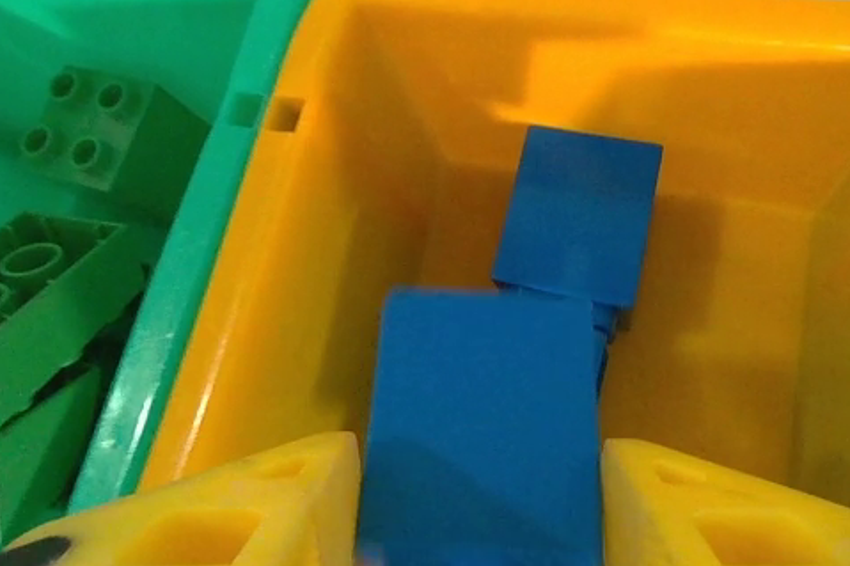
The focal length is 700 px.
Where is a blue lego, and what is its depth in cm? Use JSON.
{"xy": [480, 499], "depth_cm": 9.0}
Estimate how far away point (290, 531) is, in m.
0.065
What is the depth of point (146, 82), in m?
0.184
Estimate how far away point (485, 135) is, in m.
0.174
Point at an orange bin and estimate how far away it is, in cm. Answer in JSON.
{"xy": [818, 343], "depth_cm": 15.4}
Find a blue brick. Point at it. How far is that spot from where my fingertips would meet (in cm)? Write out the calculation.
Where the fingertips would meet: pixel (481, 472), depth: about 9.3 cm
Blue brick: pixel (574, 240), depth: about 15.3 cm
Ahead = object depth - fingertip depth = 15.3 - 9.3 = 6.0 cm
Right of the fingertips: about 2.1 cm
Down from the fingertips: about -2.8 cm
Distance = sqrt(ahead^2 + right^2 + down^2) = sqrt(6.0^2 + 2.1^2 + (-2.8)^2) = 6.9 cm
